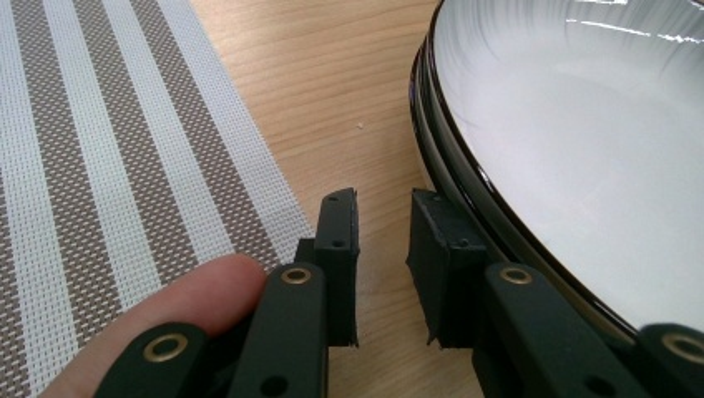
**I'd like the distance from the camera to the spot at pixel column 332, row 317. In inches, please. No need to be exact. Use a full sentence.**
The depth of the spot at pixel column 332, row 317 is 3 inches.

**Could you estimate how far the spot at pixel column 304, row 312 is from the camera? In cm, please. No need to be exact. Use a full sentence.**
From the viewpoint of this photo, the spot at pixel column 304, row 312 is 6 centimeters away.

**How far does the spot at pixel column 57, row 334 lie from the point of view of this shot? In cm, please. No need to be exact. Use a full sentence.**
Measured from the camera, the spot at pixel column 57, row 334 is 10 centimeters away.

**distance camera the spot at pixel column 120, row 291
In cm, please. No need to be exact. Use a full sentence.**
Relative to the camera, the spot at pixel column 120, row 291 sits at a depth of 10 centimeters.

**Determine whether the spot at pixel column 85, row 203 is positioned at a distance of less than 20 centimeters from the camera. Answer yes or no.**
yes

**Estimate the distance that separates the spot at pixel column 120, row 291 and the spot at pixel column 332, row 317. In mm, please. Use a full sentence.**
In the real scene, the spot at pixel column 120, row 291 and the spot at pixel column 332, row 317 are separated by 68 millimeters, point to point.

